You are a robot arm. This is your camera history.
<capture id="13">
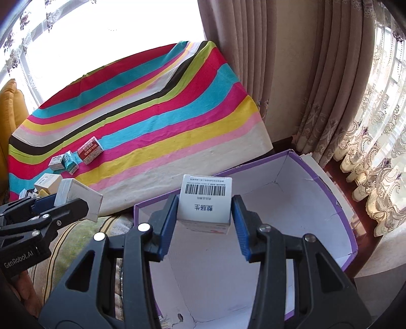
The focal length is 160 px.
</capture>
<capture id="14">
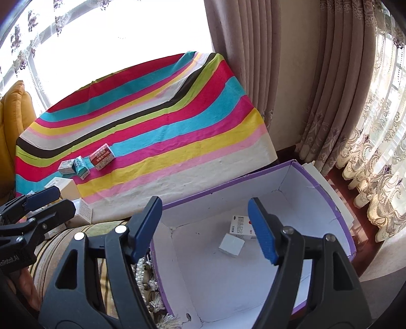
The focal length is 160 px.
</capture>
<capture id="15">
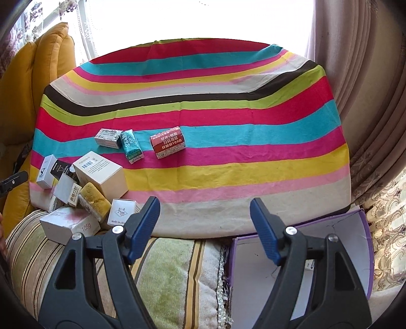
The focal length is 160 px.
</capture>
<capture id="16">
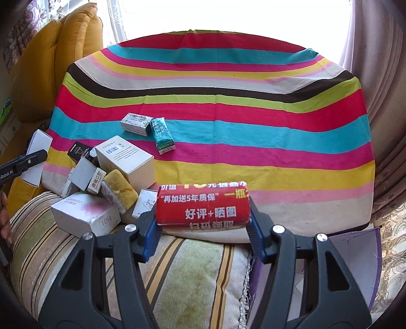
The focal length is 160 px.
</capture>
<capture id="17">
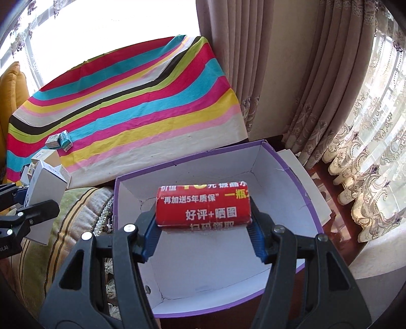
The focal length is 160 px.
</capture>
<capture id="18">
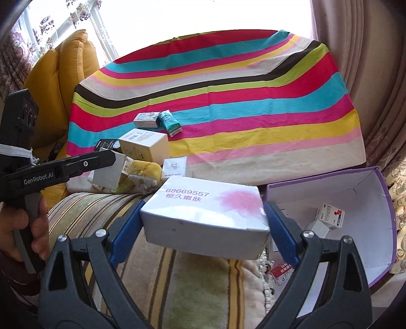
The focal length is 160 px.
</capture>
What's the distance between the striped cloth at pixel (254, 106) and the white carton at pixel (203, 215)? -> approx. 33cm
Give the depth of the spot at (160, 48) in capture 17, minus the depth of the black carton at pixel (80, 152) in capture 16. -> 32cm
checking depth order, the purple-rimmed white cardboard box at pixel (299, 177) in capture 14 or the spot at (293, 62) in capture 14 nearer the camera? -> the purple-rimmed white cardboard box at pixel (299, 177) in capture 14
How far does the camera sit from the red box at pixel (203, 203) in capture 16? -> approx. 9cm
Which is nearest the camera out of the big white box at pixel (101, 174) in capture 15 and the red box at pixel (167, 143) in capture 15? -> the big white box
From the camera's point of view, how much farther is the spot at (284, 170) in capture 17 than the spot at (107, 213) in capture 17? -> approx. 6cm
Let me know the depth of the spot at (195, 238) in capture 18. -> approx. 9cm
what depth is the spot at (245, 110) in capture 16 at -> approx. 34cm
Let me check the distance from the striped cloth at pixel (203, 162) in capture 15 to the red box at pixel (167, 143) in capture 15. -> approx. 7cm
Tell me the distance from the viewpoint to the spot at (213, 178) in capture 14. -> approx. 28cm
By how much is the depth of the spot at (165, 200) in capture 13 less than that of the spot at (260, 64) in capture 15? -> 23cm
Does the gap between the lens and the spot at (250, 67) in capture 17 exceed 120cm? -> no
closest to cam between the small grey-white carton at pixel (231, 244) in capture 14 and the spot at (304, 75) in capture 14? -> the small grey-white carton at pixel (231, 244) in capture 14
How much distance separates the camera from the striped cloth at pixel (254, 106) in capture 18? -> approx. 36cm
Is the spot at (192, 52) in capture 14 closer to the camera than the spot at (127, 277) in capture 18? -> no
